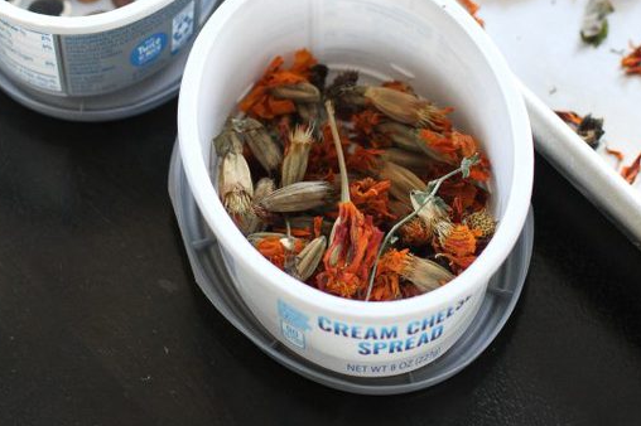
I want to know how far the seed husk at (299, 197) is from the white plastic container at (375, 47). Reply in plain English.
Somewhere around 0.061 metres.

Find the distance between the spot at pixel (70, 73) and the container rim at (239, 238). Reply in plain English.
It comes to 0.088 metres.

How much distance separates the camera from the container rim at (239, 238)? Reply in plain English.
Roughly 0.506 metres.

